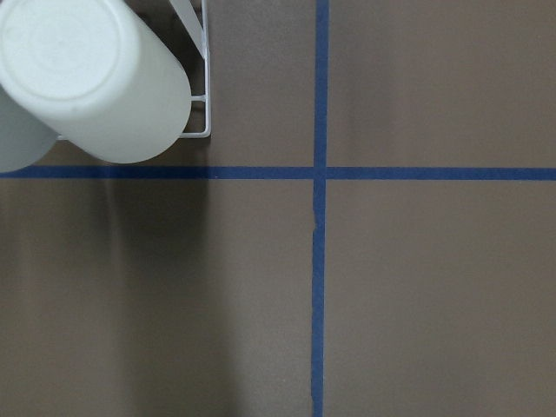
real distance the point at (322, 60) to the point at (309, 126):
5.2cm
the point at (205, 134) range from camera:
30.7cm
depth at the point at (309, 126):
31.6cm
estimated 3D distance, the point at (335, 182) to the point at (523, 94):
16.5cm
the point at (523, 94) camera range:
31.8cm
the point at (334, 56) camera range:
31.3cm
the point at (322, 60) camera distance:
31.2cm
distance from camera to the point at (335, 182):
31.9cm
